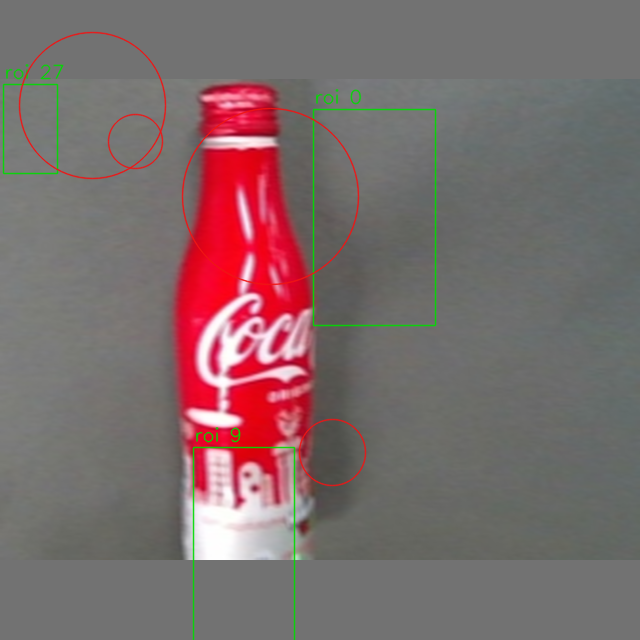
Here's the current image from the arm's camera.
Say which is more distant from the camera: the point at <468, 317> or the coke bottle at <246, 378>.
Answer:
The point at <468, 317>.
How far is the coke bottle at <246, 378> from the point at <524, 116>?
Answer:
15.3 cm.
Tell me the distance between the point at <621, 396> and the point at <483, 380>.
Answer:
6.2 cm.
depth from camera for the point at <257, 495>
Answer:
26.4 cm.
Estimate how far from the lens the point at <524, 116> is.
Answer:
30.1 cm.
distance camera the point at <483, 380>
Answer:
31.9 cm.
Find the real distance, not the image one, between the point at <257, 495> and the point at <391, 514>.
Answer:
8.3 cm.
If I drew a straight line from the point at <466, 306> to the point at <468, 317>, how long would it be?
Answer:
0.5 cm.
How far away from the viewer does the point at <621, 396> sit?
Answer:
32.9 cm.
